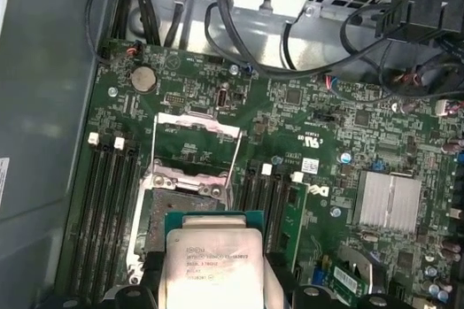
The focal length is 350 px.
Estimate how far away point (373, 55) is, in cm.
28.8
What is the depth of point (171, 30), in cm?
30.2
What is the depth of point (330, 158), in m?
0.283
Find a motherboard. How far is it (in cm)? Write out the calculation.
Pixel: (314, 165)
Opposite edges: (77, 165), (450, 226)
Size in pixels = sqrt((450 - 77)^2 + (226 - 165)^2) = 378 px
True size: about 30.4 cm
Distance from the camera = focal length * true size / size in pixels = 350 * 30.4 / 378 = 28.1 cm
